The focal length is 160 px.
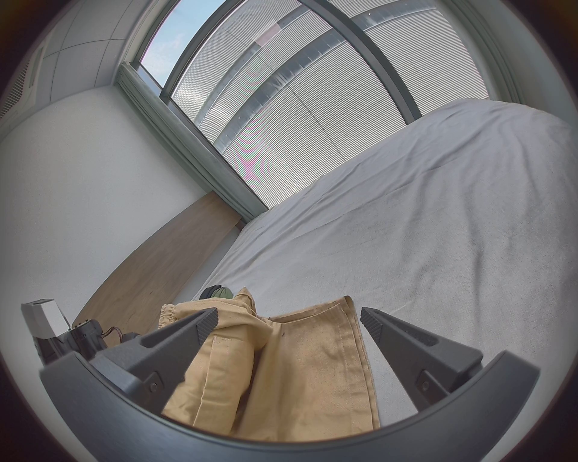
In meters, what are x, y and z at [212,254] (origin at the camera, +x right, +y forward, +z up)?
(-0.593, 1.146, -0.181)

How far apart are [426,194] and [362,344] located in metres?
0.328

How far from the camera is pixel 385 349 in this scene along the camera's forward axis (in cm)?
5.8

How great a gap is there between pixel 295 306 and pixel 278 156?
1.142 meters

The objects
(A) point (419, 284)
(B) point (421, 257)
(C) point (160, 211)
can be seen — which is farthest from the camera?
(C) point (160, 211)

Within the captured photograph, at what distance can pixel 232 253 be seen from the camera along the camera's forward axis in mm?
989

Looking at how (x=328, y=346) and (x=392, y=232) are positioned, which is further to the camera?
(x=392, y=232)

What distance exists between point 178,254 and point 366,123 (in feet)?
5.202

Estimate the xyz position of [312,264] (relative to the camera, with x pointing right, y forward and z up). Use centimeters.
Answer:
(6.0, 37.9, -8.3)

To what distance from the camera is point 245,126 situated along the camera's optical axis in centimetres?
108.1

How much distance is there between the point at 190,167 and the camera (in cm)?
123.3

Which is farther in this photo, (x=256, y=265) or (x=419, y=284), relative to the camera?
(x=256, y=265)

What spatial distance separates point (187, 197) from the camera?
1.216m

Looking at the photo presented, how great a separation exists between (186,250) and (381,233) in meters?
1.153

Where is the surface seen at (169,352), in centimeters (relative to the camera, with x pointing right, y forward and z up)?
(-4.8, 4.3, -4.8)

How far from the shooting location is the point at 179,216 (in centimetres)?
104.1

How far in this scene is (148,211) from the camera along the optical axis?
909 millimetres

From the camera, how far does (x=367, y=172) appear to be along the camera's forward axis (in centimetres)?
57.3

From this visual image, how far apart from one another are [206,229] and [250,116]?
3.163ft

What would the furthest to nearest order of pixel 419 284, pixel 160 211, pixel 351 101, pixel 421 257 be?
pixel 160 211 > pixel 351 101 > pixel 421 257 > pixel 419 284

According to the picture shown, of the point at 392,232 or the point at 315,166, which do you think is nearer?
the point at 392,232

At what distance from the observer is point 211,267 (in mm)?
1089

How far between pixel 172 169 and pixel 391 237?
1669 mm
